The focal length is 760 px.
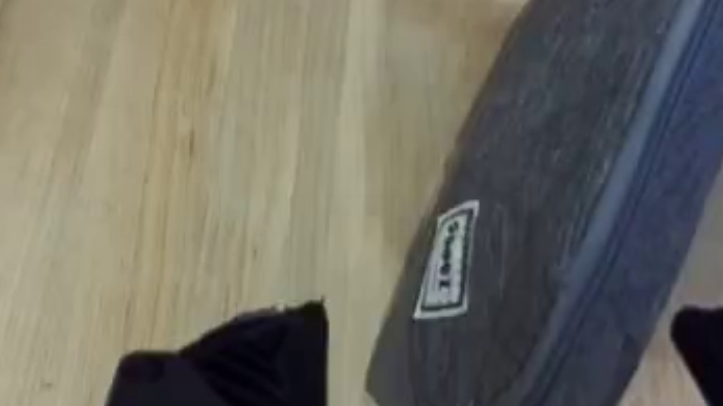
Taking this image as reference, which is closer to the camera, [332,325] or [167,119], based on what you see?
[332,325]

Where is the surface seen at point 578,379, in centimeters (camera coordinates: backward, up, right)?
(-19.5, -4.6, 5.6)

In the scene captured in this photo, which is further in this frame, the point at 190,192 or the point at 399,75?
the point at 399,75

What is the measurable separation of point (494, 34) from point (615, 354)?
0.174 m

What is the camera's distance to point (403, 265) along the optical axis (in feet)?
0.916

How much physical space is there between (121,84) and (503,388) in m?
0.185

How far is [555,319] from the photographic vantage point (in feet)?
0.644

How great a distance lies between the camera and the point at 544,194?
214 millimetres

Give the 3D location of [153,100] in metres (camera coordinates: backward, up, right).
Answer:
(-0.292, 0.039, -0.080)

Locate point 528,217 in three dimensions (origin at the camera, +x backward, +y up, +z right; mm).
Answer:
(-216, -4, 47)

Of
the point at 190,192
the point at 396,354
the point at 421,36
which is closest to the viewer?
the point at 396,354

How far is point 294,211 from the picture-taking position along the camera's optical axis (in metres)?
0.281

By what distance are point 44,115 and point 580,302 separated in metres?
0.203

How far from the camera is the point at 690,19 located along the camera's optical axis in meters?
0.222

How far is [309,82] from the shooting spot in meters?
0.307

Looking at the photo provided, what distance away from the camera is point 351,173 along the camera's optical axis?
0.292 metres

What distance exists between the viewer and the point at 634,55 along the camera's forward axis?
0.720 ft

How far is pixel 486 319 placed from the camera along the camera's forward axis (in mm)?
216

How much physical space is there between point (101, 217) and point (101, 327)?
4.1 cm

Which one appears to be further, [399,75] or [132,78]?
[399,75]

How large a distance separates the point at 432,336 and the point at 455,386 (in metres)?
0.018

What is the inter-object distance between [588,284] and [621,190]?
25mm

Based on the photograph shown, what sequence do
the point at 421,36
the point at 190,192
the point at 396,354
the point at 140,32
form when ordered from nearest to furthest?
the point at 396,354
the point at 190,192
the point at 140,32
the point at 421,36
